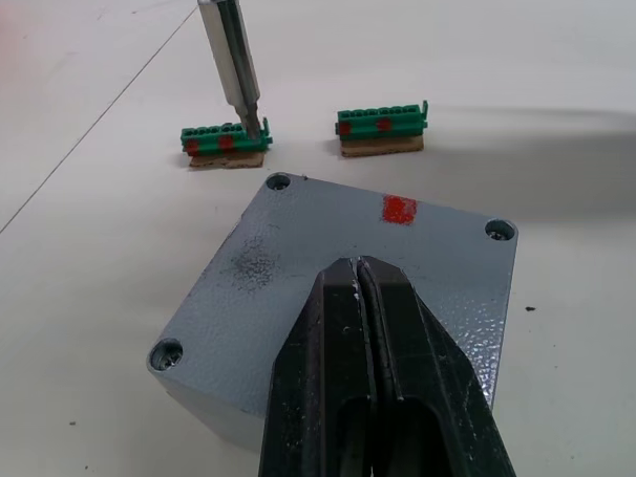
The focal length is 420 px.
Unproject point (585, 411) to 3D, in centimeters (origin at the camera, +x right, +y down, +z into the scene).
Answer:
(8.7, 5.6, 13.3)

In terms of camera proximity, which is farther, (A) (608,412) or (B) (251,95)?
(A) (608,412)

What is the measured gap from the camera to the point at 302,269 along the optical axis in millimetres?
110

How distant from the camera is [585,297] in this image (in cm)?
15.8

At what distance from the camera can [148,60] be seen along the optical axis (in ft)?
1.05

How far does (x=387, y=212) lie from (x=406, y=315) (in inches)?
2.04

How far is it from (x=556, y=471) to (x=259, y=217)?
0.12 m

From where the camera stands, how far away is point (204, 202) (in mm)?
214

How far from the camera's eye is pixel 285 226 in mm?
120

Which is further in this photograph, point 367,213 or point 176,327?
point 367,213

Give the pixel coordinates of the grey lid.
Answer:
(347, 251)

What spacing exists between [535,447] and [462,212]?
0.258ft

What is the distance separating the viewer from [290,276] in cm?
11.0

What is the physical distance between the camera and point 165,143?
250 millimetres

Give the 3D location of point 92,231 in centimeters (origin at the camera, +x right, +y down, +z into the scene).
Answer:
(-11.5, -0.4, 20.8)

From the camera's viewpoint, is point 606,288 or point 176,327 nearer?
point 176,327

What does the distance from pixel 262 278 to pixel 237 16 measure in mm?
63

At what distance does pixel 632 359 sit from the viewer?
0.14 meters
